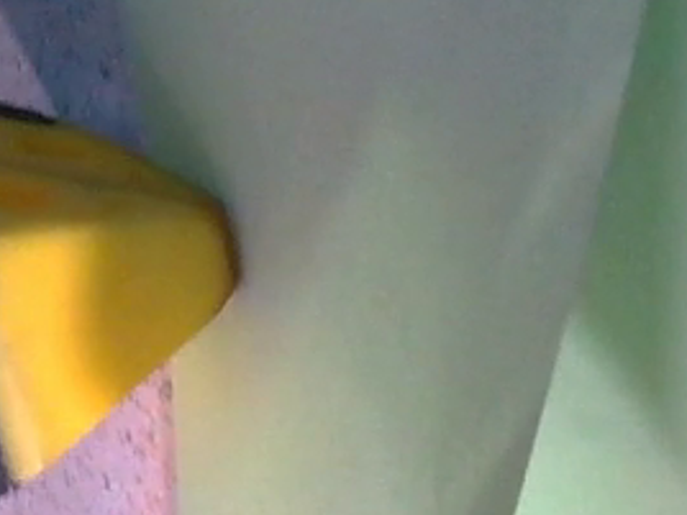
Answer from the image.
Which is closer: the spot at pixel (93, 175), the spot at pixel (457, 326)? The spot at pixel (457, 326)
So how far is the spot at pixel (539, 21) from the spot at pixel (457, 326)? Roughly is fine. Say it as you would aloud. Thirty-four millimetres
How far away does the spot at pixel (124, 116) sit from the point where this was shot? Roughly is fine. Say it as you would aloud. One hundred sixty-one millimetres
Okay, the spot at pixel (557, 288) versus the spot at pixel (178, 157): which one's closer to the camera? The spot at pixel (557, 288)
